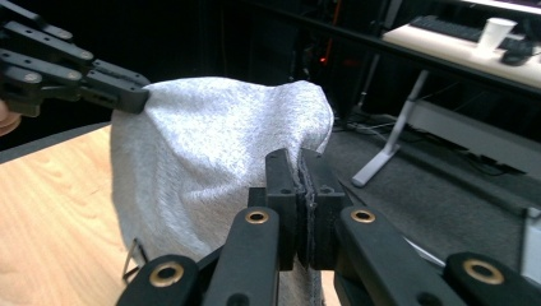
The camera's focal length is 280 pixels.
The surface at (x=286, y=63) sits 1533 mm from the camera.
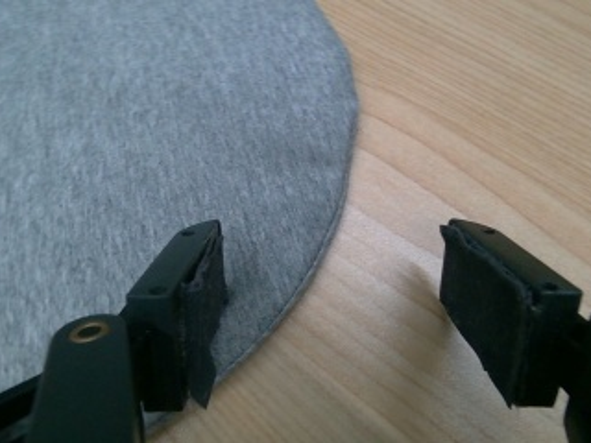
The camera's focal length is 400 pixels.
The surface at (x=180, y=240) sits 82 mm from the camera.
